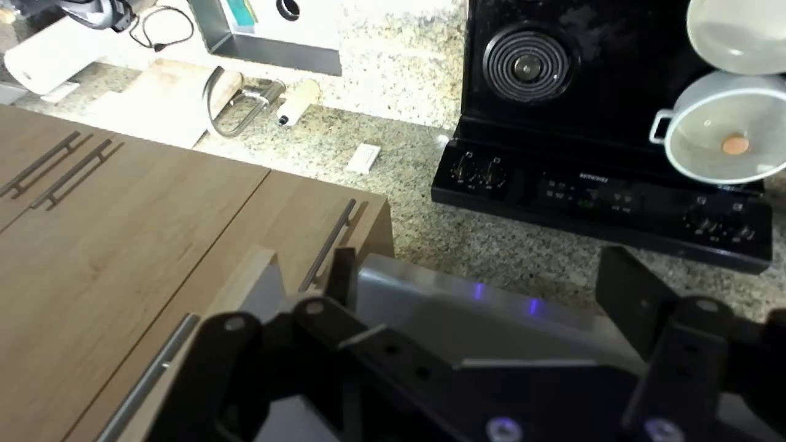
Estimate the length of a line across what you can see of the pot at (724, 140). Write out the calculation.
True span ≈ 24.4 cm
Edges: (717, 71), (717, 183)
Span in pixels = 183 - 71 = 112 px
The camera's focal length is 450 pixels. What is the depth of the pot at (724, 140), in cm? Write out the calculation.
Depth = focal length · true span / span in pixels = 450 · 24.4 / 112 = 98.0 cm
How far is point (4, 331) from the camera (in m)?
0.688
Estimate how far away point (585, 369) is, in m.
0.098
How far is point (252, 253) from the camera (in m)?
0.315
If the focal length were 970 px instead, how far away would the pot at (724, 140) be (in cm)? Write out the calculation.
Depth = focal length · true span / span in pixels = 970 · 24.4 / 112 = 211.3 cm
